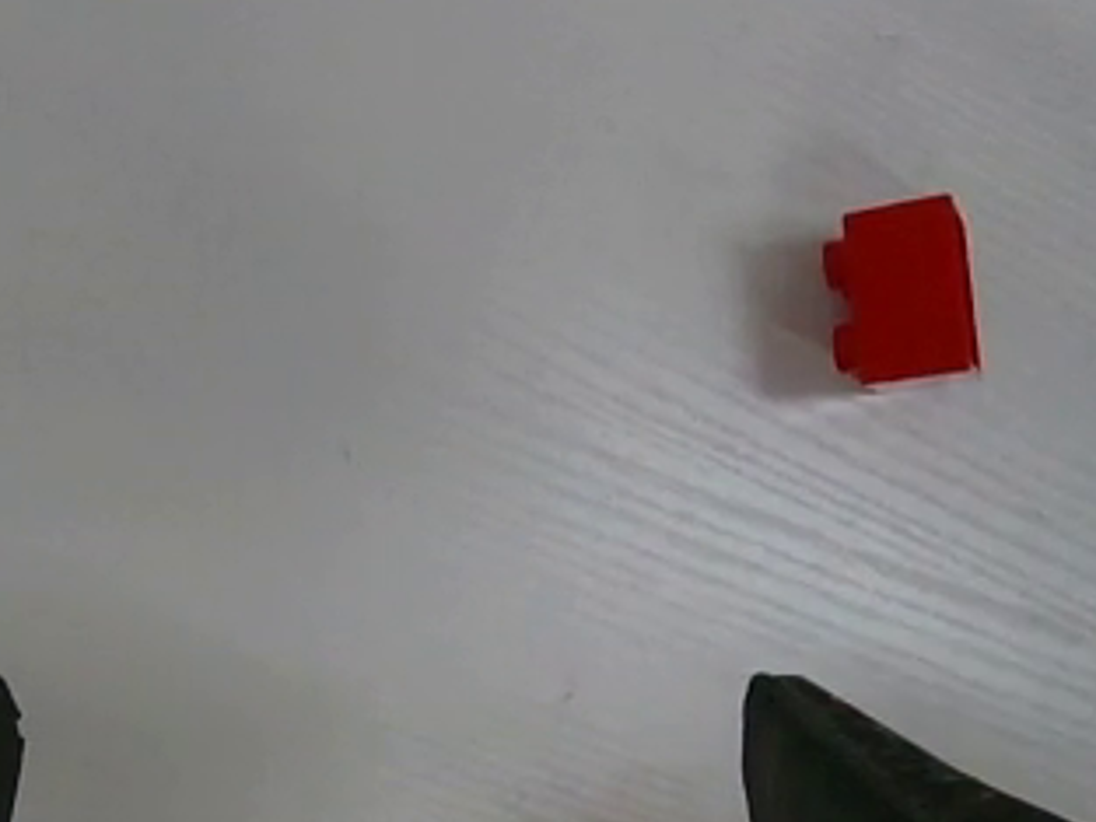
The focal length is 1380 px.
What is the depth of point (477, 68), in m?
0.26
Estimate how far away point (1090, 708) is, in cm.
28.0
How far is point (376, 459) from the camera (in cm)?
25.9
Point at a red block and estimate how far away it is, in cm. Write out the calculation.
Location: (898, 271)
Edges: (890, 209), (910, 376)
Apparent size = √((910 - 890)² + (376 - 209)²) = 168 px
True size ≈ 3.0 cm
Depth = focal length · true size / apparent size = 1380 · 3.0 / 168 = 24.6 cm
